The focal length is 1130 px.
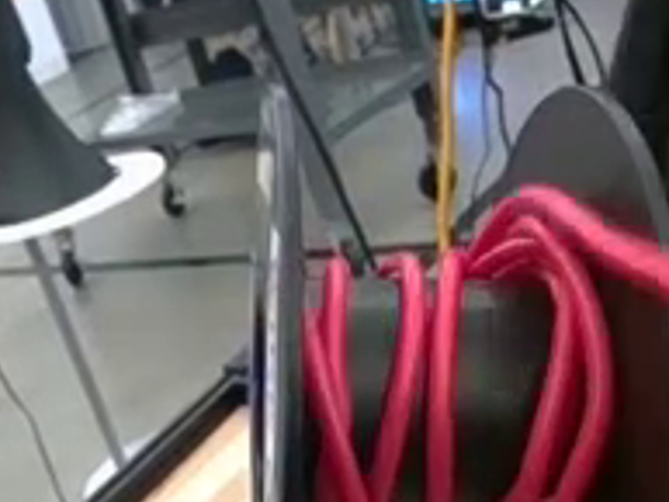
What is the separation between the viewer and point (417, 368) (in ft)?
0.468

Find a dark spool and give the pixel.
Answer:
(643, 448)

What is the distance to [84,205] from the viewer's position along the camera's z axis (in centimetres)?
197.2

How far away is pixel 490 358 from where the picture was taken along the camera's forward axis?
0.147m

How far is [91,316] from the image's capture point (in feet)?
10.636

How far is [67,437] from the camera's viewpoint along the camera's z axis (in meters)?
2.600

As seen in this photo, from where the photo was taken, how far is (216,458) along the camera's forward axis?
79.5 cm

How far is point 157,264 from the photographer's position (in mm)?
3506

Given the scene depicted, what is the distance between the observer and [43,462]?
2.532 metres

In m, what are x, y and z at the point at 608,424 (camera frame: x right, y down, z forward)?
(0.032, 0.021, 0.140)
